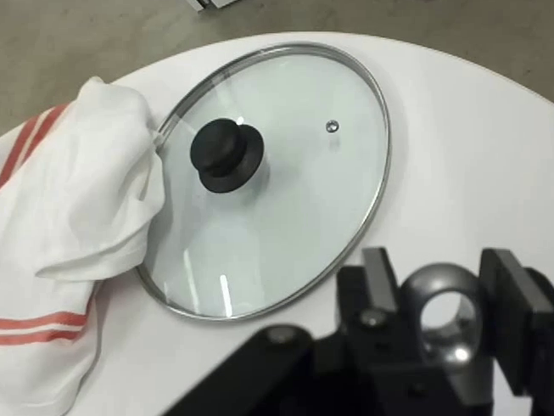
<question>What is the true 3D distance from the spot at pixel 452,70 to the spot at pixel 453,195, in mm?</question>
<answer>105 mm or so.</answer>
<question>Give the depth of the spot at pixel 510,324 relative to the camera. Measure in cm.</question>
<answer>Approximately 14.4 cm.</answer>
